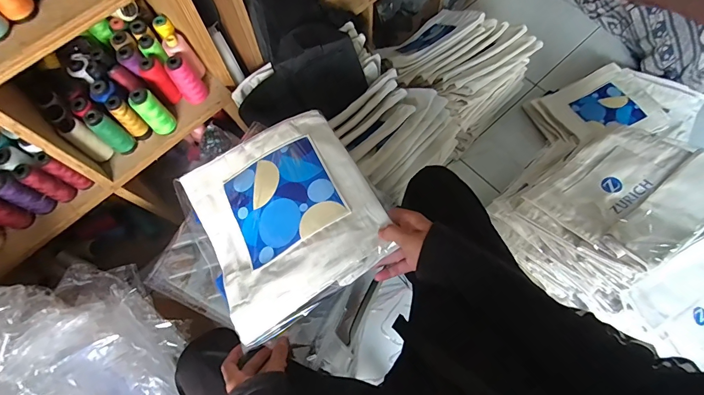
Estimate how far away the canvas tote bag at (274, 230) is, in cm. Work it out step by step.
Endpoints: (226, 298), (385, 207)
Real size ~ 26.1 cm
Apparent size = sqrt((385 - 226)**2 + (298 - 207)**2) = 183 px
Focal length ~ 370 px
Depth = focal length * real size / apparent size = 370 * 26.1 / 183 = 52.8 cm
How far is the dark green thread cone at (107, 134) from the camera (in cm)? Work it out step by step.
Endpoints: (87, 112), (132, 152)
Real size ~ 12.2 cm
Apparent size = sqrt((132 - 87)**2 + (152 - 112)**2) = 60 px
Depth = focal length * real size / apparent size = 370 * 12.2 / 60 = 75.2 cm
